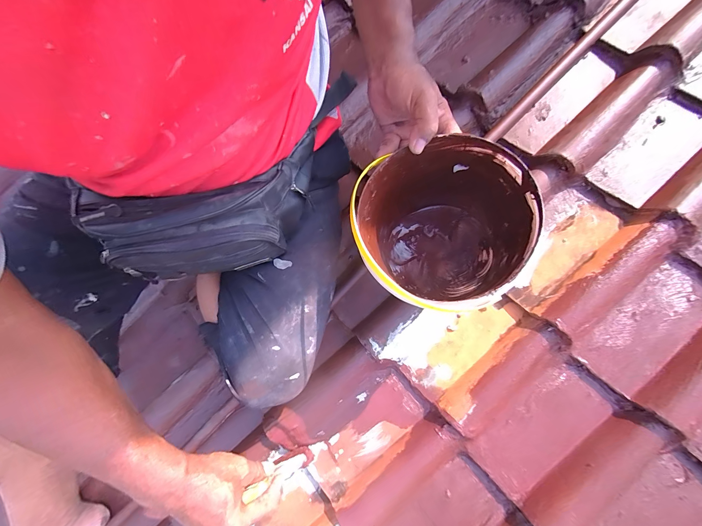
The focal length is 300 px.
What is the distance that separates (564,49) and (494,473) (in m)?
0.772

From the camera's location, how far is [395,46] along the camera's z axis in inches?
13.34

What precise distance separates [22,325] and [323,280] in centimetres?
30.8

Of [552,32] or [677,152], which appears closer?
[677,152]

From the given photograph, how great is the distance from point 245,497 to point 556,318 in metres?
0.496

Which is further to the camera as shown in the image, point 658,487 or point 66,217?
point 658,487

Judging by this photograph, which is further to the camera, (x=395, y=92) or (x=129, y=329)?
(x=129, y=329)

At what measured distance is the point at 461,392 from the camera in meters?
0.491

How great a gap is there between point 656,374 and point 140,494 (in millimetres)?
700

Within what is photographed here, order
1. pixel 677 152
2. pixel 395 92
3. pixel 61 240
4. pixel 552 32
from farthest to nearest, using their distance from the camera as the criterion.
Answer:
pixel 552 32, pixel 677 152, pixel 61 240, pixel 395 92

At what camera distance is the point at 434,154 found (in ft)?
1.282

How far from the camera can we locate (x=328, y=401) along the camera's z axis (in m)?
0.548

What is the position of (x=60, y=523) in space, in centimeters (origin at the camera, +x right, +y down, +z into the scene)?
(-50.3, 45.1, 51.7)

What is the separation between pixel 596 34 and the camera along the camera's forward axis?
573 mm

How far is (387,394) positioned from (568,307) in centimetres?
33.0

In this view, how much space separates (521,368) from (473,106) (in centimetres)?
46.5

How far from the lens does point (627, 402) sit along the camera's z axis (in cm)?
45.6

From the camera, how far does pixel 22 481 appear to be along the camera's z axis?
0.477m

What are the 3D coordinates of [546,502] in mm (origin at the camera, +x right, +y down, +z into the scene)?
(286, 350, 437)

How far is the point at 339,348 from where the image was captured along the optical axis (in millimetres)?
547

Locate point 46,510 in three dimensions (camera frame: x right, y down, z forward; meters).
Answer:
(-0.514, 0.418, 0.504)

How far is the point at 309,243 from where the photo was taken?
421 millimetres

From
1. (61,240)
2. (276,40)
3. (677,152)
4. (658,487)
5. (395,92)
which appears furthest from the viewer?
(677,152)
